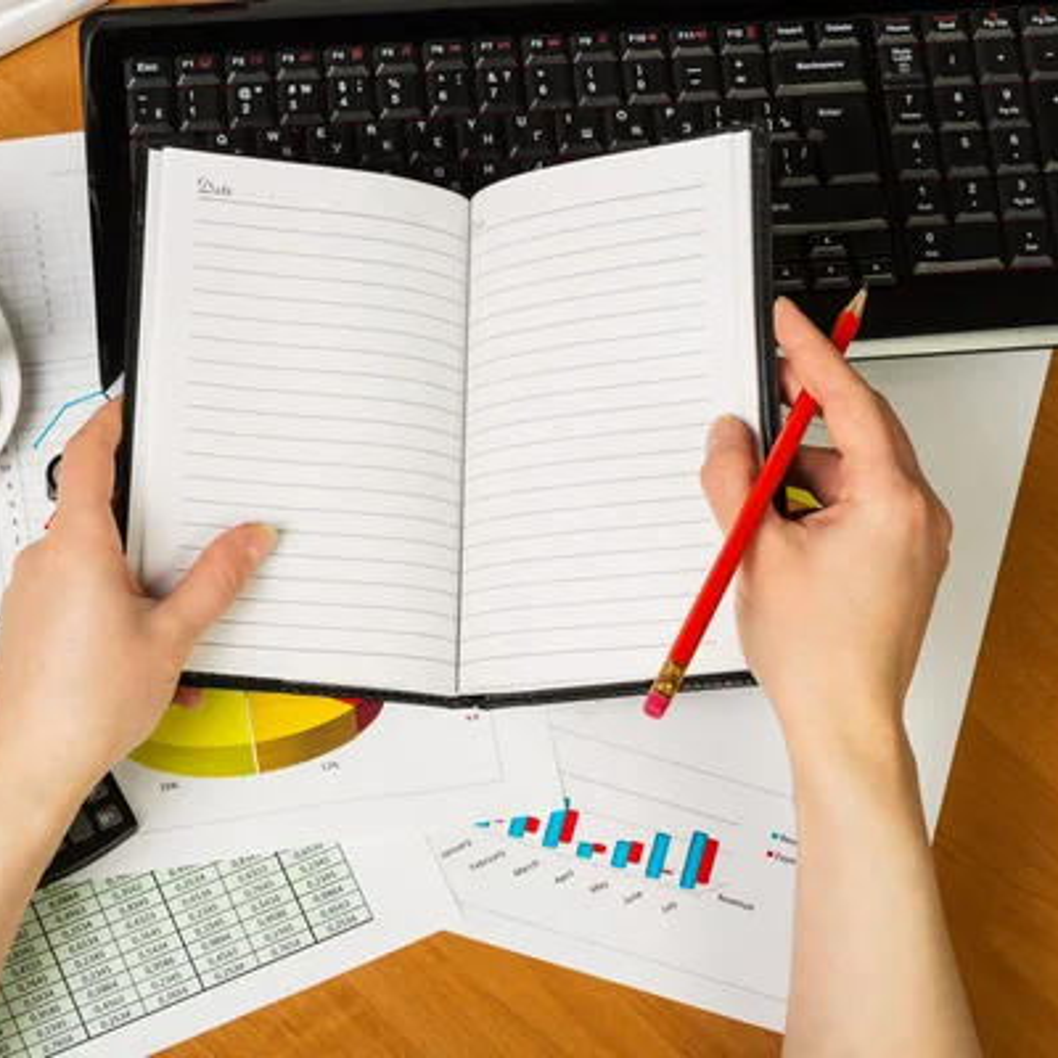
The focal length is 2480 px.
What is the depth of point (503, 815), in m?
1.020
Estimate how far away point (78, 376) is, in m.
1.046
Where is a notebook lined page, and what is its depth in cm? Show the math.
Location: (599, 411)
Opposite edges: (556, 686), (646, 152)
Span in pixels = √((646 - 556)² + (686 - 152)²) = 542 px
Physical span ≈ 20.8 cm
Distance = focal length · physical span / span in pixels = 2480 · 20.8 / 542 = 95.2 cm
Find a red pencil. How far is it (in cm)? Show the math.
Location: (744, 527)
Opposite edges: (649, 712), (866, 289)
Span in pixels = √((866 - 649)² + (712 - 289)²) = 475 px
Physical span ≈ 17.5 cm
Distance = focal length · physical span / span in pixels = 2480 · 17.5 / 475 = 91.4 cm
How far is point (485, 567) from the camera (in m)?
0.964
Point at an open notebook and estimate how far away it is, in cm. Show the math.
Location: (445, 413)
Opposite edges: (122, 456), (773, 371)
Span in pixels = √((773 - 122)² + (456 - 371)²) = 657 px
Physical span ≈ 25.3 cm
Distance = focal length · physical span / span in pixels = 2480 · 25.3 / 657 = 95.5 cm
